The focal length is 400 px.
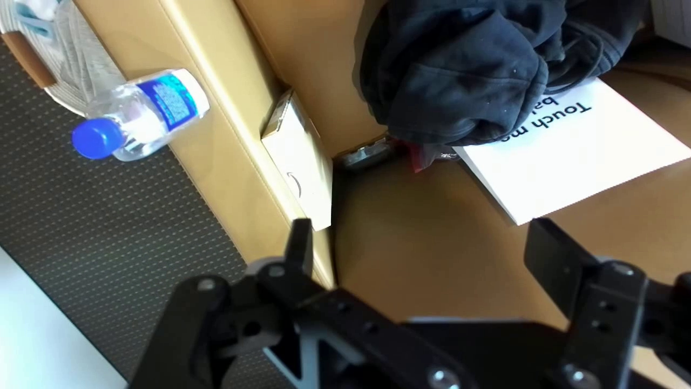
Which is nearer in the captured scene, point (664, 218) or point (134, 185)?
point (664, 218)

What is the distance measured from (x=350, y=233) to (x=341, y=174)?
0.540ft

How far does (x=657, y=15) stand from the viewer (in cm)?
63.7

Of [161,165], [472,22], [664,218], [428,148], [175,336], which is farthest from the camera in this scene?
[161,165]

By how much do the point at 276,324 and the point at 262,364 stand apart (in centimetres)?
145.0

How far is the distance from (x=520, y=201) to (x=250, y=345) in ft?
1.49

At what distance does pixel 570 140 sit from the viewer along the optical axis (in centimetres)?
53.1

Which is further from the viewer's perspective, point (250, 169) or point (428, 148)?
point (428, 148)

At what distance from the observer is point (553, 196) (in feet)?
1.60

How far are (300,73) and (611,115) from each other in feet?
1.53

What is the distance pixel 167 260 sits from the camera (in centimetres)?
114.2

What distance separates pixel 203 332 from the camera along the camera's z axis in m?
0.09

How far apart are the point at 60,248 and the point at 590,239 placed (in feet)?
4.13

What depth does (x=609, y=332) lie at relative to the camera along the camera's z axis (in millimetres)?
85

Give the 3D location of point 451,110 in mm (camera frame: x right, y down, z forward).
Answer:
(133, -110, 513)

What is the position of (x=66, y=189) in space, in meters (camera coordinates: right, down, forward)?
(-0.734, -0.014, 1.034)

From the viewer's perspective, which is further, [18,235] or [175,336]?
[18,235]

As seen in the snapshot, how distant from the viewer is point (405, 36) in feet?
1.70

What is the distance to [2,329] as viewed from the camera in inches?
37.51

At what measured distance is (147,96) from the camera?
353 millimetres

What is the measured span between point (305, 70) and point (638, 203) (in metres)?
0.51

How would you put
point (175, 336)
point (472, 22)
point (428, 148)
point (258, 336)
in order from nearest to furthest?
1. point (175, 336)
2. point (258, 336)
3. point (472, 22)
4. point (428, 148)

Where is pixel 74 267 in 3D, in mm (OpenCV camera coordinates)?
(-780, 207, 1130)
